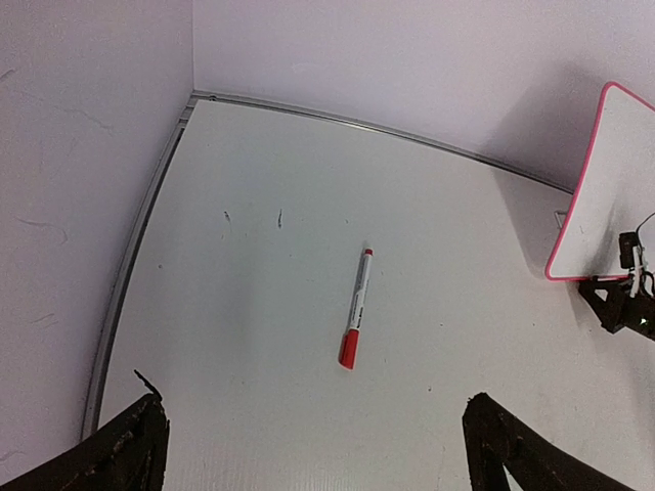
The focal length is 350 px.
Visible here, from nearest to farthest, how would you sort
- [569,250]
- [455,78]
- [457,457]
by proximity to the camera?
[457,457]
[569,250]
[455,78]

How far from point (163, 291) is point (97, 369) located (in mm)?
114

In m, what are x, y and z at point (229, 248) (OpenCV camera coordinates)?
(-0.100, 0.010, 0.385)

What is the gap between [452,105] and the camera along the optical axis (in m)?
0.51

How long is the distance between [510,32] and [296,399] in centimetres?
54.0

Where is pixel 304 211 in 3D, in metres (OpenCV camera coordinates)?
(-0.018, -0.035, 0.429)

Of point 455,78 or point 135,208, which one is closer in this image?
point 135,208

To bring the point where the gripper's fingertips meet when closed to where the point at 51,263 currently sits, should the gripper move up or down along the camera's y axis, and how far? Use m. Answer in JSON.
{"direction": "up", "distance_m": 0.033}

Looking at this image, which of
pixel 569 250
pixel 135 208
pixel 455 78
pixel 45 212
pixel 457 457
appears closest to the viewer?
pixel 45 212

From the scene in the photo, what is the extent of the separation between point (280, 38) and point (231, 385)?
1.455 feet

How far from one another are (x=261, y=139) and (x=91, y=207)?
260 millimetres

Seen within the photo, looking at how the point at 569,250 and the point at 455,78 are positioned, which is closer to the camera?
the point at 569,250

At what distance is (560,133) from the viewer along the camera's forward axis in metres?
0.52

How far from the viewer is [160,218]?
383 mm

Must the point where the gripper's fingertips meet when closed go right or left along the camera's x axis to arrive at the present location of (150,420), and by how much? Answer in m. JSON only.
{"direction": "left", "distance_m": 0.048}

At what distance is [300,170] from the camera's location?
0.46 meters

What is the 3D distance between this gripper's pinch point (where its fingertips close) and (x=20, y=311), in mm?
224

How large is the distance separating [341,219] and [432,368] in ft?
0.69

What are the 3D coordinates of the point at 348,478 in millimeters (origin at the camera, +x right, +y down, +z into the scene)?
(29, 238, 291)

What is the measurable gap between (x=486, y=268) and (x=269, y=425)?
345 millimetres

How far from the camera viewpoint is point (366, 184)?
0.47m

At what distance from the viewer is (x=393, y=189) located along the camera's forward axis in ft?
1.56

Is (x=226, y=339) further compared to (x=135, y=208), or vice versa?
(x=135, y=208)

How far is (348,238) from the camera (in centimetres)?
42.2

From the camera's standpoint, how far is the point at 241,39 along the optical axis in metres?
0.43

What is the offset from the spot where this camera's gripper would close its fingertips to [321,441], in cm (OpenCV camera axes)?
(0.3, 14.8, 21.2)

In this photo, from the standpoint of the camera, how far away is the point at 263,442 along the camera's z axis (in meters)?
0.29
